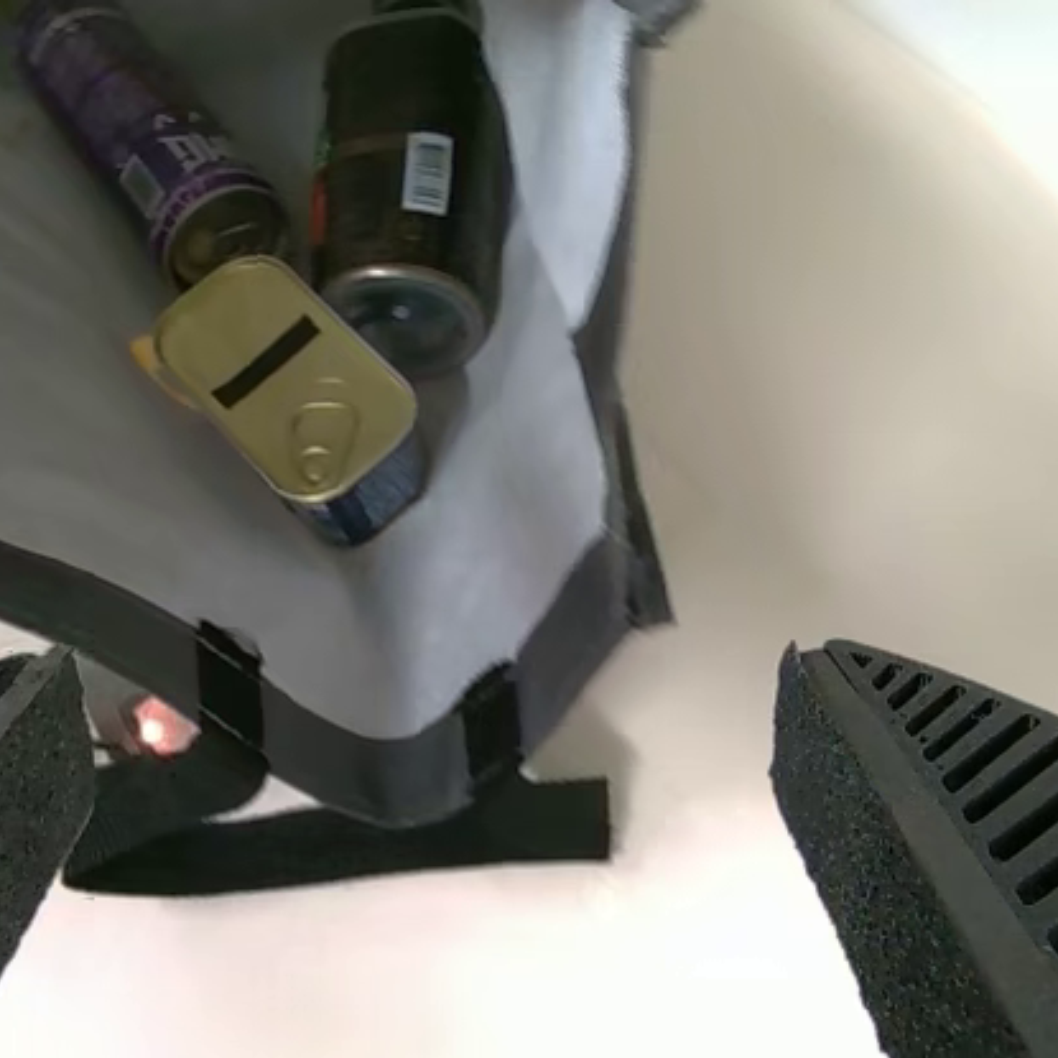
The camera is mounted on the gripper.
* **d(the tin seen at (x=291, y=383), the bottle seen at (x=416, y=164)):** 0.089 metres
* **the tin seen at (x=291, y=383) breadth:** 0.056 metres
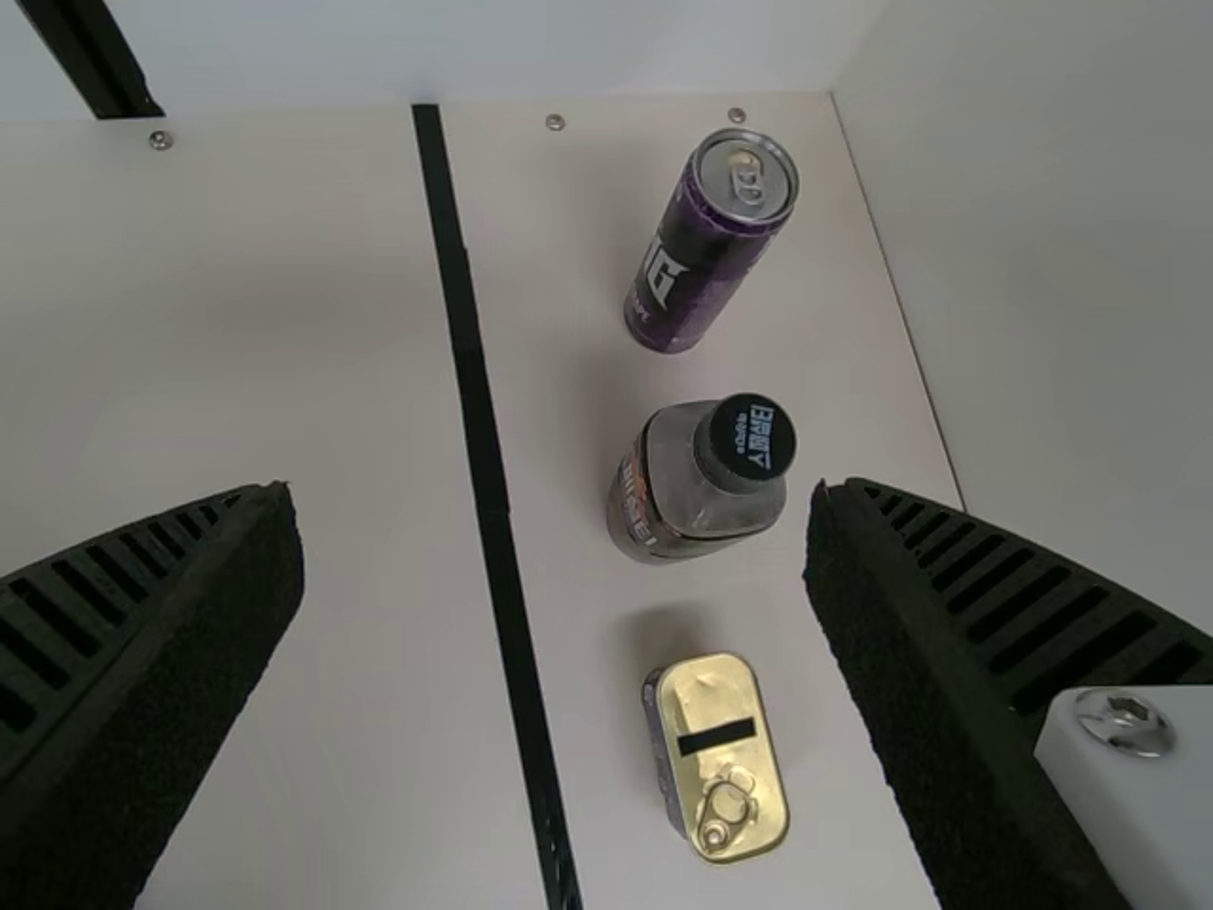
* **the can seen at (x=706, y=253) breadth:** 0.053 metres
